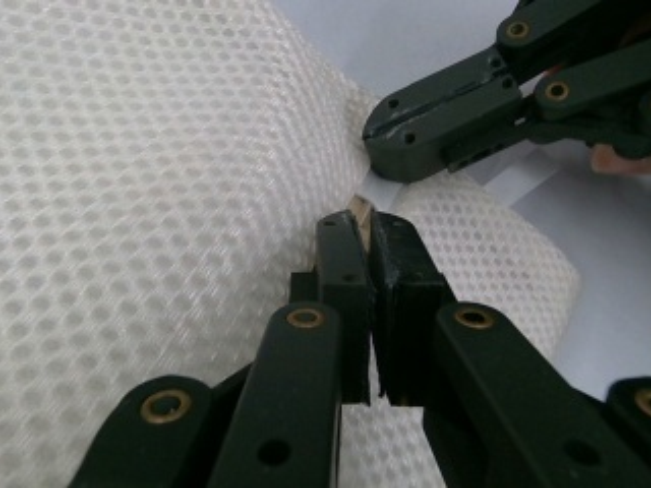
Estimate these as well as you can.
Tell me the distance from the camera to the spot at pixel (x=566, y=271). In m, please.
Somewhere near 0.141 m.
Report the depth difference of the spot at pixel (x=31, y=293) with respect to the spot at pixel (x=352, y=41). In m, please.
-0.066 m.
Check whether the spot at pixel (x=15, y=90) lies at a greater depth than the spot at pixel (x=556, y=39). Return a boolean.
false
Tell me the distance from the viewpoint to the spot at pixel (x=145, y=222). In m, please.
About 0.094 m from the camera.
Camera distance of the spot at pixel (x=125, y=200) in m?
Close to 0.095 m.
